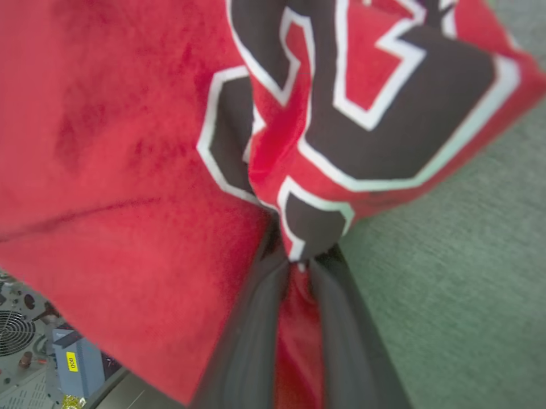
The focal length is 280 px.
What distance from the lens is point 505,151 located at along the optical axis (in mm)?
66

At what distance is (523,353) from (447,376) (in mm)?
24

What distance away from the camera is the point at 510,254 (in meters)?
0.071

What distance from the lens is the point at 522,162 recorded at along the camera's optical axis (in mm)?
65

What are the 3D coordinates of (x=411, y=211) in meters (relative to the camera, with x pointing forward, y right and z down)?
(0.077, 0.039, 0.002)

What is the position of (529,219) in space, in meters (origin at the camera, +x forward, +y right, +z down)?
(0.068, 0.068, 0.004)

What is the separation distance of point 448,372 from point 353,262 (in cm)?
4.8

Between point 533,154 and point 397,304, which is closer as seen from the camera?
point 533,154

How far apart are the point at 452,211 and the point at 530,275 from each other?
29 mm

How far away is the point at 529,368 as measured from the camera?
0.075 m

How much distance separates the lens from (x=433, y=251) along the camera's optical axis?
0.254ft

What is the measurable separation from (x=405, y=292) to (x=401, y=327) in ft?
0.042

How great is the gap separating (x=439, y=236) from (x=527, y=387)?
0.187ft

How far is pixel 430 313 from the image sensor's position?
82mm

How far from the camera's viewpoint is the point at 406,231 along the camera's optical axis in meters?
0.079

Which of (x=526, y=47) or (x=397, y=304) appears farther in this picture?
(x=397, y=304)

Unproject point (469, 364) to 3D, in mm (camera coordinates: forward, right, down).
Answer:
(81, 62, 51)

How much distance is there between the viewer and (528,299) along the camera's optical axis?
72 millimetres

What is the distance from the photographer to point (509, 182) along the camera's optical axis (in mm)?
67
